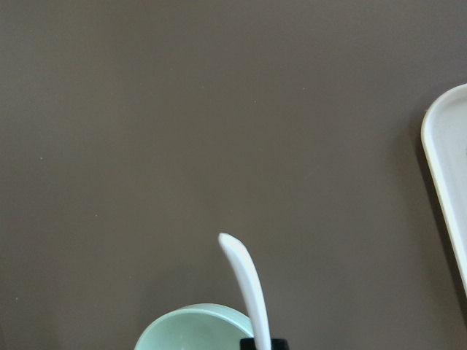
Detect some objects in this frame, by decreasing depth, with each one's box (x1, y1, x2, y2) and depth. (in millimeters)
- light green cup: [135, 303, 253, 350], 295 mm
- white tray: [422, 84, 467, 292], 256 mm

